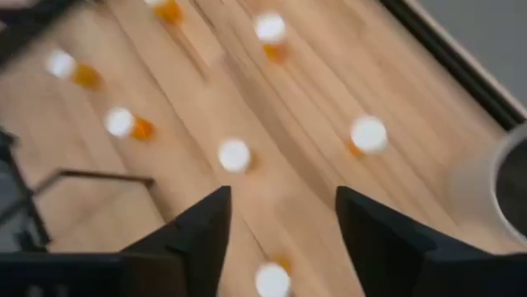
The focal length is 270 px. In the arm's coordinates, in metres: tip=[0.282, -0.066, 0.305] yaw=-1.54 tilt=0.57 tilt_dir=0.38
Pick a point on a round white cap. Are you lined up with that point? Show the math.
Round white cap: at (235, 152)
Going straight down, the gripper lands at: (311, 197)
Offset right in the image ≈ -0.104 m
Offset up in the image ≈ 0.063 m
Image right, in the arm's axes = (cos(yaw), sin(yaw)) = (cos(-1.54), sin(-1.54)) = (0.031, -1.000)
Image up, in the arm's axes = (-sin(yaw), cos(yaw)) = (1.000, 0.031)
Move = offset right × image right + offset up × image up = -0.104 × (0.031, -1.000) + 0.063 × (1.000, 0.031) = (0.060, 0.106) m
Target = tip + move = (0.282, -0.066) + (0.060, 0.106) = (0.342, 0.040) m
Length of the move = √(0.060² + 0.106²) = 0.122 m
Lined up (within 0.02 m)? 0.122 ≥ 0.02, so no
